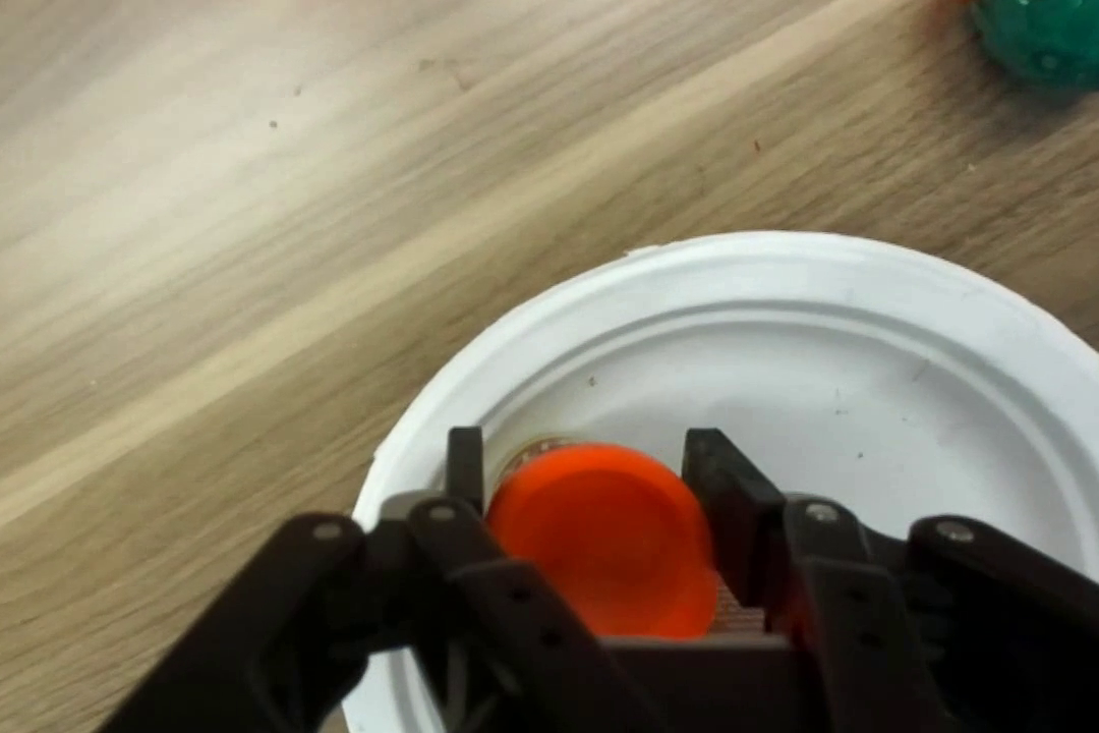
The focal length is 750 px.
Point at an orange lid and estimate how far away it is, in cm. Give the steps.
Pixel: (594, 512)
Edges: (531, 459), (710, 622)
Apparent span = √((710 − 531)² + (622 − 459)²) = 242 px
True span ≈ 4.9 cm
Distance = focal length × true span ÷ apparent span = 750 × 4.9 ÷ 242 = 15.2 cm
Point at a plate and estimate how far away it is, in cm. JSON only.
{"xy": [883, 375], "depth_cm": 19.2}
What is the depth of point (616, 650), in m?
0.096
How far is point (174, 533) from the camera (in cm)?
21.8
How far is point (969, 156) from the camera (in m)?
0.185
